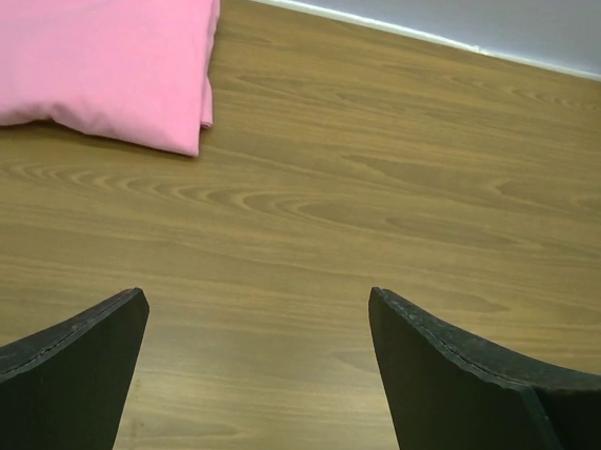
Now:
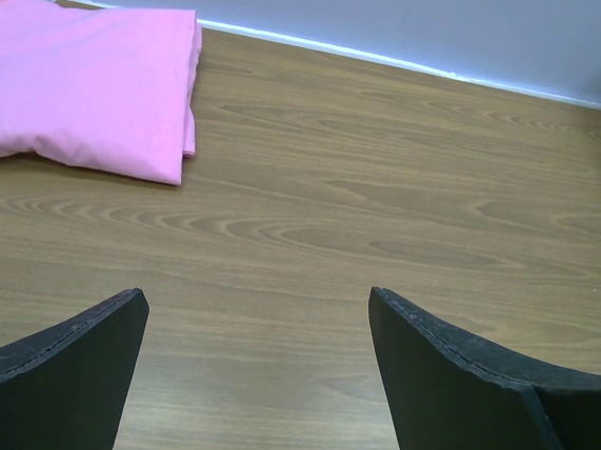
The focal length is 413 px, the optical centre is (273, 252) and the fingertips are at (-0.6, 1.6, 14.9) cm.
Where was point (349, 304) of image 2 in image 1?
[365, 280]
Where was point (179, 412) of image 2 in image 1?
[195, 381]
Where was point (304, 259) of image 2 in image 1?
[320, 233]
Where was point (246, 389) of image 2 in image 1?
[261, 360]
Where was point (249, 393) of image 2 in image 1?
[264, 364]
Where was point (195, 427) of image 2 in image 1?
[211, 395]
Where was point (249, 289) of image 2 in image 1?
[265, 263]
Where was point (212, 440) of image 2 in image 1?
[227, 408]
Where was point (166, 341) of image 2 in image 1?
[183, 311]
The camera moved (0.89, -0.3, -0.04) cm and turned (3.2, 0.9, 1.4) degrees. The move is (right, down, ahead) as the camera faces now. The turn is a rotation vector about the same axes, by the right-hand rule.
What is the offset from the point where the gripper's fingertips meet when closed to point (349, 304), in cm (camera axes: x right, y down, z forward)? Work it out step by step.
Match in image 1: (365, 280)
Lens distortion: small, but the point shifts too little to triangulate reliably
Depth ≈ 39.4 cm
Right of the camera = (x − centre x) × depth ÷ focal length = (349 − 273) × 39.4 ÷ 413 = 7.3 cm
Down from the camera = (y − centre y) × depth ÷ focal length = (304 − 252) × 39.4 ÷ 413 = 5.0 cm
Offset = (right, down, depth) − fingertips = (7.3, 5.0, 39.4) − (-0.6, 1.6, 14.9) = (7.9, 3.4, 24.5) cm
If I closed now, would that point be between the fingertips? no
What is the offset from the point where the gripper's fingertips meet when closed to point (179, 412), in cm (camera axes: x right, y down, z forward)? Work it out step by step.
Match in image 1: (195, 381)
Lens distortion: small
Without the rotation = (195, 381) rotated by (-3.2, -0.9, -1.4) degrees = (190, 409)
Disparity in x = 190 − 179 = 11 px
Pixels from centre = 190 − 273 = -83 px
Depth = (focal length × move right − pixels from centre × move ahead) ÷ disparity = (413 × 0.89 − (-83) × (-0.04)) ÷ 11 = (367.57 − 3.32) ÷ 11 = 364.25 ÷ 11 = 33.1 cm
Right of the camera = (x − centre x) × depth ÷ focal length = (179 − 273) × 33.1 ÷ 413 = -7.5 cm
Down from the camera = (y − centre y) × depth ÷ focal length = (412 − 252) × 33.1 ÷ 413 = 12.8 cm
Offset = (right, down, depth) − fingertips = (-7.5, 12.8, 33.1) − (-0.6, 1.6, 14.9) = (-6.9, 11.2, 18.2) cm
If I closed now, would that point be between the fingertips? no
